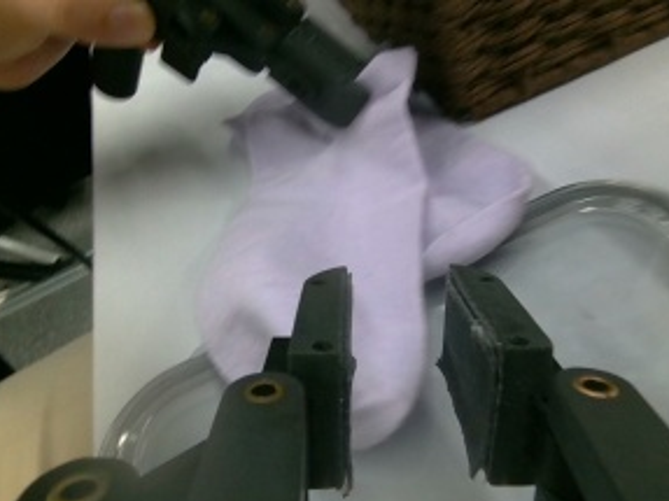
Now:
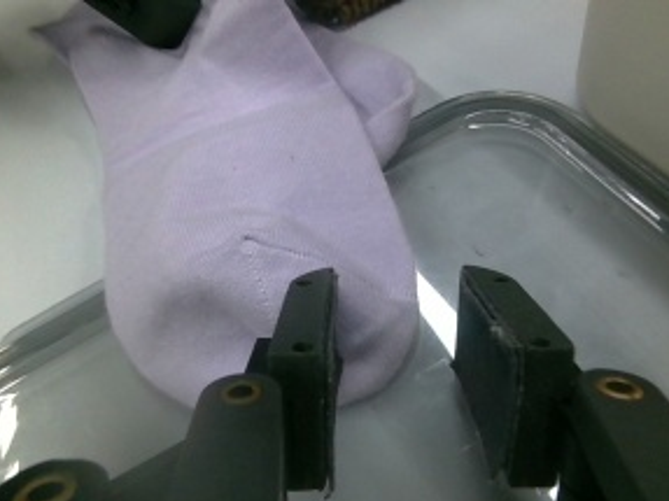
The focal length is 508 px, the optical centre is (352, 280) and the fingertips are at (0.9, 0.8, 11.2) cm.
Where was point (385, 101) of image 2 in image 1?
[504, 192]
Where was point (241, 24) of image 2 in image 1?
[375, 130]
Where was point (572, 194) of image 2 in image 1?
out of view
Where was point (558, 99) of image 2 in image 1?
[665, 187]
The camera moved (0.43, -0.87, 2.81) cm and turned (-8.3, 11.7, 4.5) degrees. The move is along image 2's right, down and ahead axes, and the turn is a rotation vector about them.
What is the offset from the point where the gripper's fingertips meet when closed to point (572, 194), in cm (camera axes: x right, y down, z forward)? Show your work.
Same point in image 1: out of view, so can't triangulate
Estimated depth: about 13.3 cm
Right of the camera = (x - centre x) * depth / focal length = (572 - 352) * 13.3 / 508 = 5.8 cm
Down from the camera = (y - centre y) * depth / focal length = (194 - 280) * 13.3 / 508 = -2.3 cm
From the fingertips = (right, down, depth) - fingertips = (5.8, -2.3, 13.3) - (0.9, 0.8, 11.2) = (4.9, -3.1, 2.1) cm
Between the fingers? no
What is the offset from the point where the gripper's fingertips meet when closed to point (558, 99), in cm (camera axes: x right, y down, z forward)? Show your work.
Same point in image 1: (665, 187)
Lens distortion: small, but the shift is too small to rely on once the turn is undone
Estimated depth: about 15.1 cm
Right of the camera = (x - centre x) * depth / focal length = (558 - 352) * 15.1 / 508 = 6.1 cm
Down from the camera = (y - centre y) * depth / focal length = (99 - 280) * 15.1 / 508 = -5.4 cm
From the fingertips = (right, down, depth) - fingertips = (6.1, -5.4, 15.1) - (0.9, 0.8, 11.2) = (5.2, -6.2, 3.9) cm
Between the fingers? no
